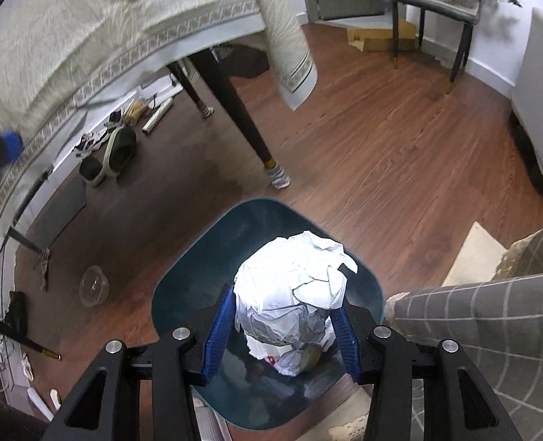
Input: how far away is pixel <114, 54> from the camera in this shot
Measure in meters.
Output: 0.177 meters
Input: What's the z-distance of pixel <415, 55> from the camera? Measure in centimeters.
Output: 97.1 centimeters
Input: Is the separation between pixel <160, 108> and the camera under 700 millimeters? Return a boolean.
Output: False
